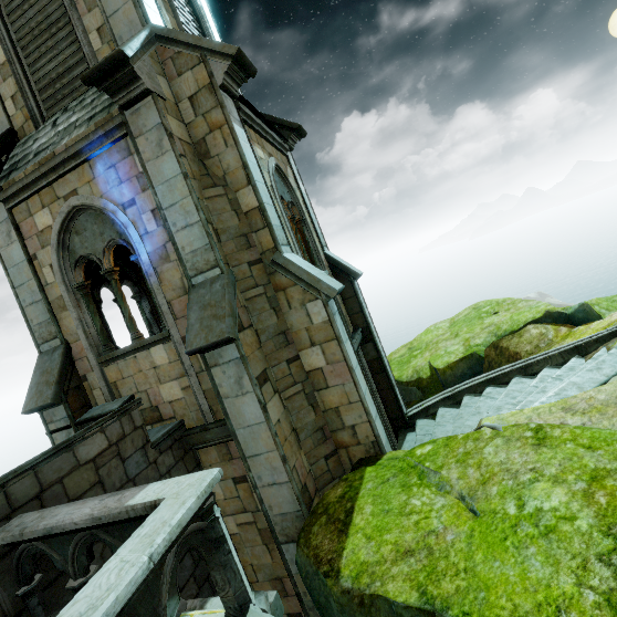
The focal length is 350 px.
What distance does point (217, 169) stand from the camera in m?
6.80

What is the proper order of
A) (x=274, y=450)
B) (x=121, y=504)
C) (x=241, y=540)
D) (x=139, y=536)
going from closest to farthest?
(x=139, y=536)
(x=121, y=504)
(x=274, y=450)
(x=241, y=540)

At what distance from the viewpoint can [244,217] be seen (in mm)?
6823

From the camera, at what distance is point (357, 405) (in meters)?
6.91

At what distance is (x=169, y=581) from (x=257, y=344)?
13.6 ft

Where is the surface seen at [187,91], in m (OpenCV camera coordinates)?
(-2.36, -4.24, 6.69)

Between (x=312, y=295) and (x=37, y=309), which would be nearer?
(x=312, y=295)

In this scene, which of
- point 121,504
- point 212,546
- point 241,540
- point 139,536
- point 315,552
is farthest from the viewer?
point 241,540

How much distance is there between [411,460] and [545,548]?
7.32 ft

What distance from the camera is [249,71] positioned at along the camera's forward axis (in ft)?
22.6

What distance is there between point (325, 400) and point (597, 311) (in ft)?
23.2

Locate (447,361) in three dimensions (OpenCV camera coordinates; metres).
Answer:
(4.39, 1.64, 11.42)

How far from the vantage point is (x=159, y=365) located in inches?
276

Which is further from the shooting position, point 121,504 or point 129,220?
point 129,220

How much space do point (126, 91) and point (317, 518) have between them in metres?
7.84

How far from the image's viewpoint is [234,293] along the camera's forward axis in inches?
251

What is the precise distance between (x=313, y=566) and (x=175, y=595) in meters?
3.19

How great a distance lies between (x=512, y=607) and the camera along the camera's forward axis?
328cm

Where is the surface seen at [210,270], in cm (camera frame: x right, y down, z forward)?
(-179, -70, 636)

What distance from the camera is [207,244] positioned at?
6.29 metres

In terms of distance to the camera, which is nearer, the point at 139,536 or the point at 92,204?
the point at 139,536

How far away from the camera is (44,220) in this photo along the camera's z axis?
7.12 metres

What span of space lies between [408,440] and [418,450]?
4838mm
